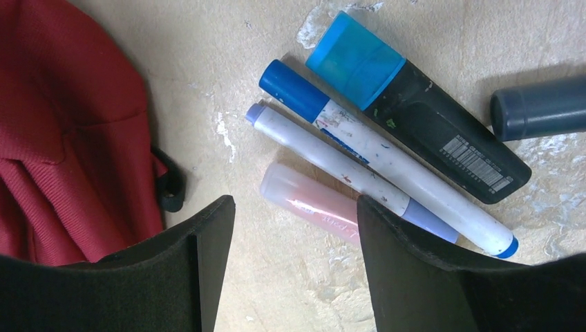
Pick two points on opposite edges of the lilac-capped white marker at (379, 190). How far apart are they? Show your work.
True size ~ 12.2 cm
Edge pixels: (248, 109), (457, 238)
Size in pixels = sqrt((457 - 248)**2 + (238 - 109)**2) = 246 px
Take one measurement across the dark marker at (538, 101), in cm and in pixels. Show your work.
True size ~ 2.0 cm
Edge pixels: (536, 83), (542, 136)
Size in pixels = sqrt((542 - 536)**2 + (136 - 83)**2) = 53 px
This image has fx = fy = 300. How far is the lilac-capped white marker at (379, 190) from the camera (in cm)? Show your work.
Distance = focal length * true size / size in pixels = 300 * 12.2 / 246 = 14.9 cm
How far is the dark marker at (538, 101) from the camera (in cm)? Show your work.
Distance = focal length * true size / size in pixels = 300 * 2.0 / 53 = 11.3 cm
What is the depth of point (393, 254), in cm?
9.4
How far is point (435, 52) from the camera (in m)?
0.12
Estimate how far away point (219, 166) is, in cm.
18.3
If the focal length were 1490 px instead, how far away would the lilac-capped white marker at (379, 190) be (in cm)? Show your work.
Distance = focal length * true size / size in pixels = 1490 * 12.2 / 246 = 73.9 cm
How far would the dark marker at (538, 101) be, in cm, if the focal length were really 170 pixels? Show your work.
Distance = focal length * true size / size in pixels = 170 * 2.0 / 53 = 6.4 cm
